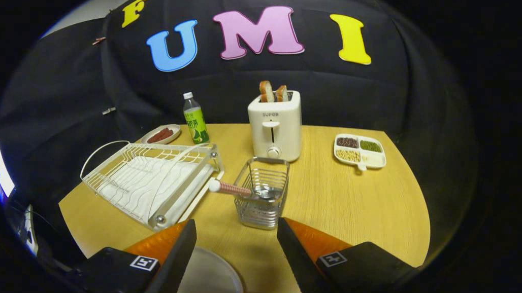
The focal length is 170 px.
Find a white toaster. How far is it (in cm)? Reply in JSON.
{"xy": [274, 116], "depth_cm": 34.0}
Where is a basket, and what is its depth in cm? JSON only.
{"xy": [263, 177], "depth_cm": 30.8}
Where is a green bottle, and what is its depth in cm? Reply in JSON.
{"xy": [193, 114], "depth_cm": 49.8}
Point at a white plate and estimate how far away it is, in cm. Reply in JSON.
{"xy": [206, 271], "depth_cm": 18.6}
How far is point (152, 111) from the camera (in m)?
0.92
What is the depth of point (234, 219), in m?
0.28
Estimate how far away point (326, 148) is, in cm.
43.6
